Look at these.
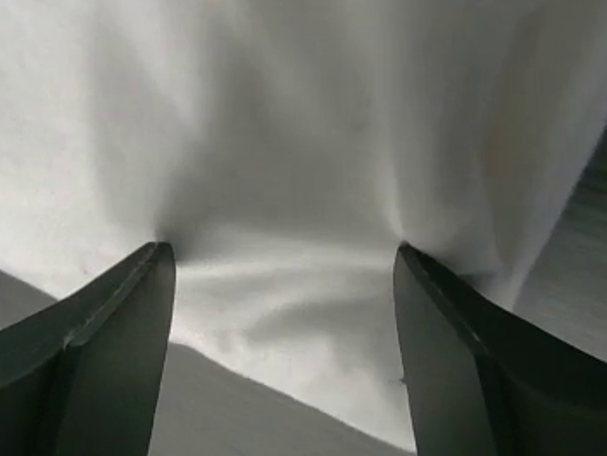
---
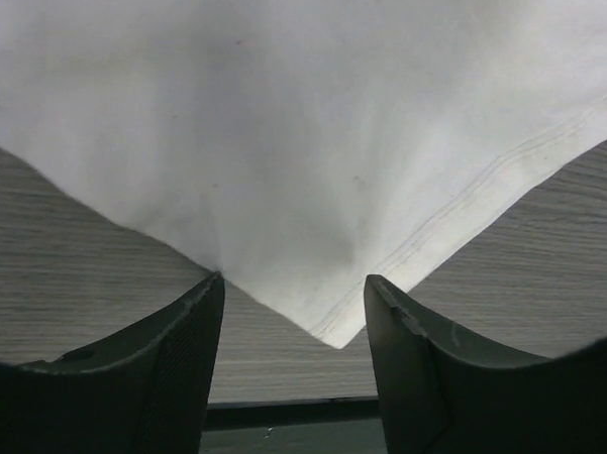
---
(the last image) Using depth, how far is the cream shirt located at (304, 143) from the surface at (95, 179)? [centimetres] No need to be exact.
7
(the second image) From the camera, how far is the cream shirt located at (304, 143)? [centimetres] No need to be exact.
13
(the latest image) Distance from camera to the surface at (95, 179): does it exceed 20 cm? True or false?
False.
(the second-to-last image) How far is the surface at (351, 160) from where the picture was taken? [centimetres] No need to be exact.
13
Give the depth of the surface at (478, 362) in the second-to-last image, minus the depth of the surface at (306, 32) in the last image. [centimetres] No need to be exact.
-3
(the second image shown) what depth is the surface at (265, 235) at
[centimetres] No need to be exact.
14
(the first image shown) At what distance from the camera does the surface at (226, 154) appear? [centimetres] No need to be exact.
15
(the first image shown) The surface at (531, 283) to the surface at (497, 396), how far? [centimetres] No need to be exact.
7
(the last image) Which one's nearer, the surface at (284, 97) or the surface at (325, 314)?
surface at (284, 97)
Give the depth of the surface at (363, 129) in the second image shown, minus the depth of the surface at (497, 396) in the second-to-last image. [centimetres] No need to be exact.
5
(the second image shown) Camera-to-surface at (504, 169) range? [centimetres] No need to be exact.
15
